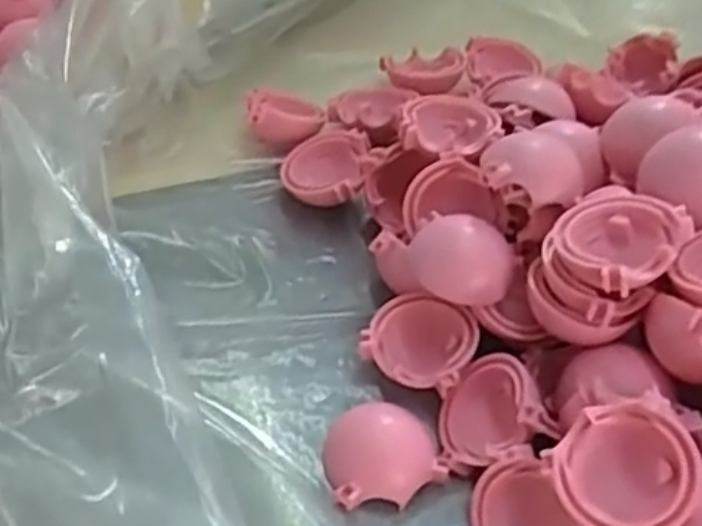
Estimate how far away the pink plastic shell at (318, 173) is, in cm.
28.0
